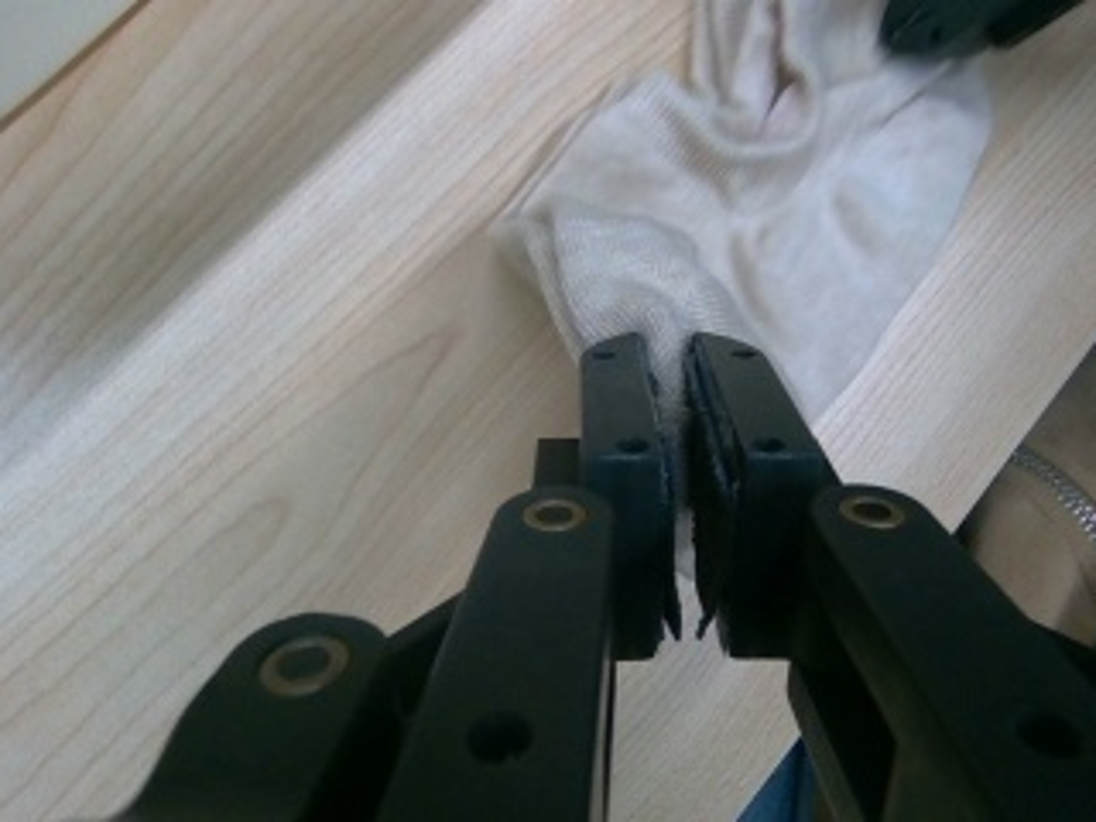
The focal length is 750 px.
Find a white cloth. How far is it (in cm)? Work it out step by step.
Position in the image: (738, 210)
Edge pixels: (615, 93), (903, 303)
Size in the image = √((903 − 615)² + (303 − 93)²) = 356 px
Physical size ≈ 8.6 cm
Distance = focal length × physical size ÷ size in the image = 750 × 8.6 ÷ 356 = 18.1 cm
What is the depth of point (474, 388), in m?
0.161
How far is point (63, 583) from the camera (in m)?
0.143
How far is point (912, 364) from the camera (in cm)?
18.7
